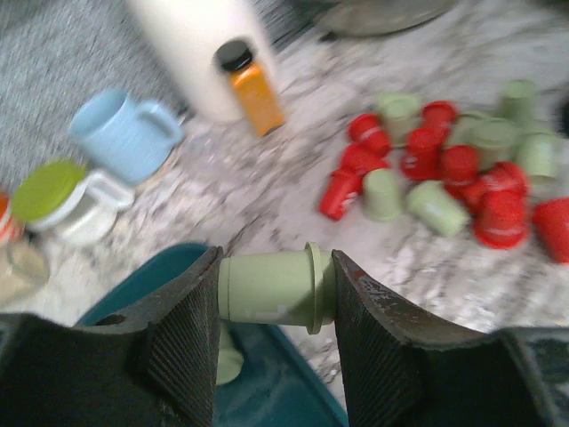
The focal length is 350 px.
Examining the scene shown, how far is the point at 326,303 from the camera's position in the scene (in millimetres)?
126

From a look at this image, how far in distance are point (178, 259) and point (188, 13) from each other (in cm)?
24.9

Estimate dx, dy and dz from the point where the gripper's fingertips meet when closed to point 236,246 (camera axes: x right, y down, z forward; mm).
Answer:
(-43, 15, 206)

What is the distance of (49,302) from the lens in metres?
0.40

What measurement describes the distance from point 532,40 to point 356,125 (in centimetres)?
22.7

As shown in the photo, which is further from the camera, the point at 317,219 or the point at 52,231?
the point at 52,231

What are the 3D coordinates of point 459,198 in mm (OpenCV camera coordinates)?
(146, -13, 288)

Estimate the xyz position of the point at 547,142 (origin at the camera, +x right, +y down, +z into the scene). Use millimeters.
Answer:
(212, -58, 277)

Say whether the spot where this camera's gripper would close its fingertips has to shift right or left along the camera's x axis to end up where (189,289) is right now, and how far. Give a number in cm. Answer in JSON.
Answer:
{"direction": "left", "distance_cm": 2.0}

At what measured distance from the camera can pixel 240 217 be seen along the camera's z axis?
0.38 m

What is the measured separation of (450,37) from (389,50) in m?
0.07

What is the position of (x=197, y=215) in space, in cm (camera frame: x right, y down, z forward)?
(-9.9, 0.1, 39.8)

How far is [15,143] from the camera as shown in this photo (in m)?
0.46

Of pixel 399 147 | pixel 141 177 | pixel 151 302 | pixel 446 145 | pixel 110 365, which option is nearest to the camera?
pixel 110 365

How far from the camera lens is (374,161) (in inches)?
12.85

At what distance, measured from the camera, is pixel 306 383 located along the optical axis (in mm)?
256

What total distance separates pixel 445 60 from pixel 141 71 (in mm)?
411

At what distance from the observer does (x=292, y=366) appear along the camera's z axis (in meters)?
0.27

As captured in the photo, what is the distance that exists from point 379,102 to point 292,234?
0.531ft

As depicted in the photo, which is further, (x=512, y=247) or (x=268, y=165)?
(x=268, y=165)

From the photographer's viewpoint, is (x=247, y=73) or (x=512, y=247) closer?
(x=512, y=247)

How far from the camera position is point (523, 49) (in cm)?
37.7

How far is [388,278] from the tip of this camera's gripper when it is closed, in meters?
0.17

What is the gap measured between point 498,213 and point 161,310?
0.817ft

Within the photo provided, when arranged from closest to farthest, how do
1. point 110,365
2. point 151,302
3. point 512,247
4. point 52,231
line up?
point 110,365
point 151,302
point 512,247
point 52,231

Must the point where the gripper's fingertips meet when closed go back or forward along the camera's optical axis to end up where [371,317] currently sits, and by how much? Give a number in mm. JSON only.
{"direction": "back", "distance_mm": 72}

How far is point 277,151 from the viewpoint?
0.41 m
